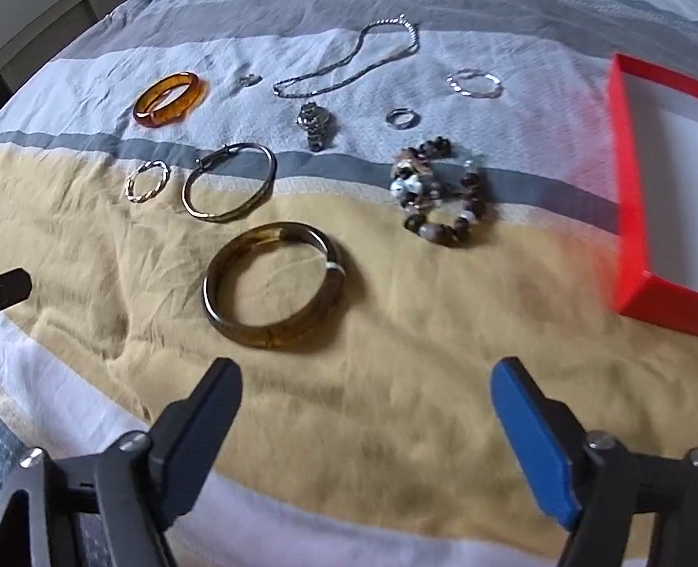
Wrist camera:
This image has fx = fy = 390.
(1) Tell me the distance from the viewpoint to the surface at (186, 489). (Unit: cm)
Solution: 7.2 centimetres
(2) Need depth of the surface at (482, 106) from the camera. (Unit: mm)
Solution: 238 millimetres
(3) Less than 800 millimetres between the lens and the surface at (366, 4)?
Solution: yes
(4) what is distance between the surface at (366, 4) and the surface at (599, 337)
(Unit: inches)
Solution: 16.2 inches
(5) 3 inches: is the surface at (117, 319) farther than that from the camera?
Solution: yes
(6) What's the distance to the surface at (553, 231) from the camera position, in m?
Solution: 0.182 metres
